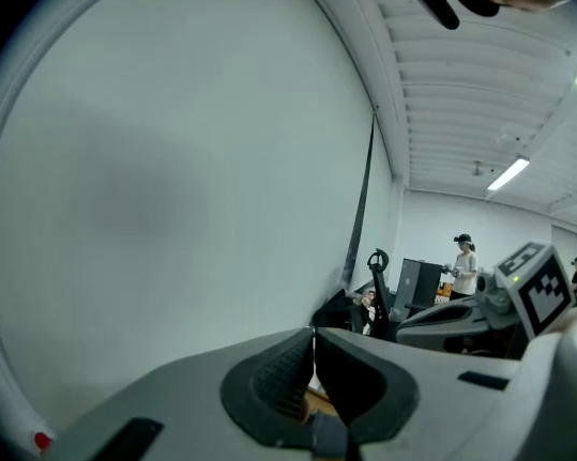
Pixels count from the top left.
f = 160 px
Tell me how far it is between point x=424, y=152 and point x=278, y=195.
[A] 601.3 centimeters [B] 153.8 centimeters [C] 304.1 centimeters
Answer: [C]
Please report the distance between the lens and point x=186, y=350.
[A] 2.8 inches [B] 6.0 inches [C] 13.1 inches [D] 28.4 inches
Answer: [C]
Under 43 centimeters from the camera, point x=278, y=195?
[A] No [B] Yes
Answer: [A]
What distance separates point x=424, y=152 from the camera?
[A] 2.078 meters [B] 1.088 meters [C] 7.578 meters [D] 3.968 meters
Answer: [A]
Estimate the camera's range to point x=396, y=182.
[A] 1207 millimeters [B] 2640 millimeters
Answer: [B]
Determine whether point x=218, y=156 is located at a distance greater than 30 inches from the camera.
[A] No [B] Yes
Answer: [A]
